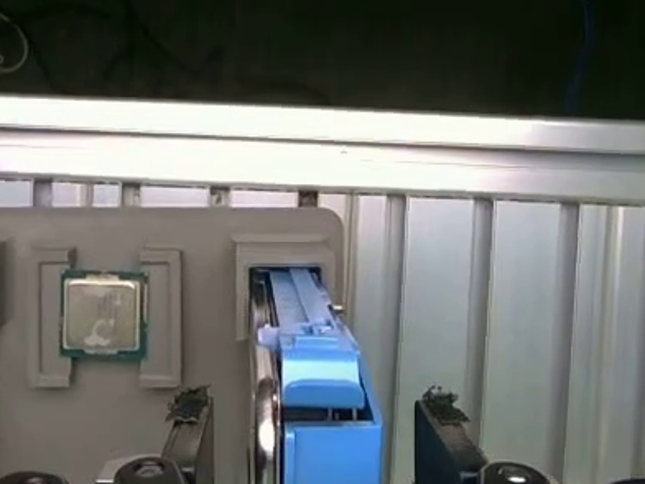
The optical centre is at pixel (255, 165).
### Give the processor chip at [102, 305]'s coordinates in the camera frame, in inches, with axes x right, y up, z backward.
(-2.5, -2.3, -10.7)

